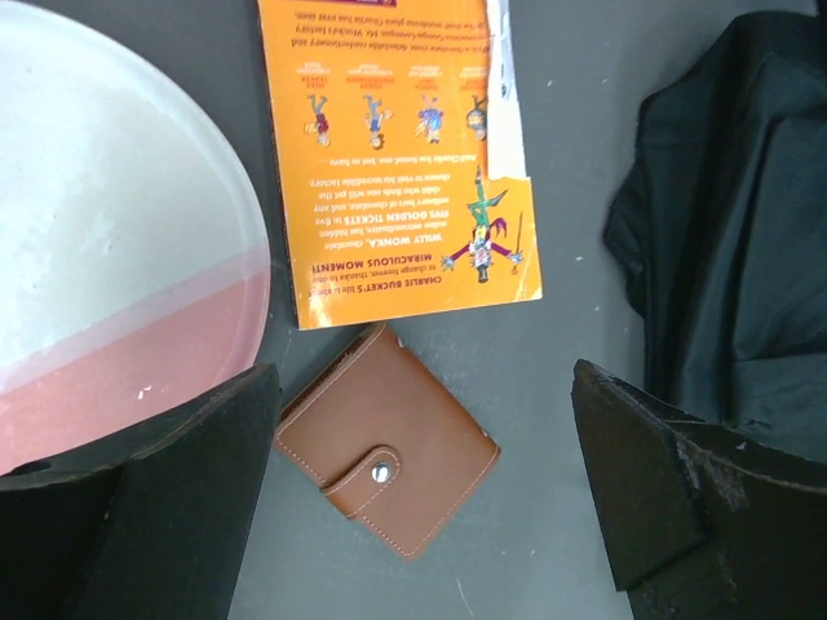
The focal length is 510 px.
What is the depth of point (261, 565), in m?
0.249
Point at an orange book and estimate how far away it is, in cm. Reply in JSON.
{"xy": [401, 169], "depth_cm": 25.1}
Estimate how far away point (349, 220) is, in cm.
24.3
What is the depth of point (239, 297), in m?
0.231
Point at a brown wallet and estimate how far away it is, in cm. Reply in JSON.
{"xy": [388, 439], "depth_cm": 25.6}
